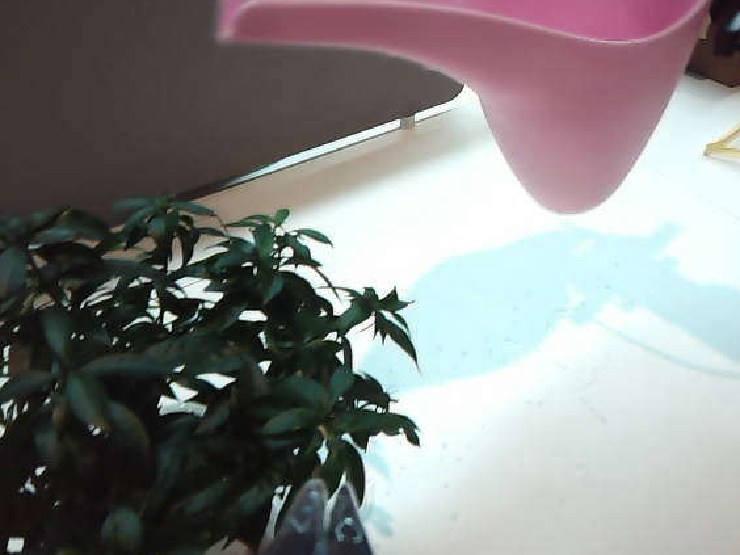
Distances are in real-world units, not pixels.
Checking: how far is pixel x=58, y=89 from pixel x=0, y=324?
518 millimeters
Does pixel x=736, y=516 sit beyond the 300 millimeters mark from the camera?
yes
Is pixel x=392, y=301 or pixel x=383, y=247 the nearer one?
pixel x=392, y=301
I need to know if pixel x=58, y=89 is closer than 1000 millimeters to the camera.
yes
Distance of pixel x=108, y=110 from the lens?
675 millimeters
Pixel x=553, y=370 or pixel x=0, y=324, farther from camera?
pixel x=553, y=370
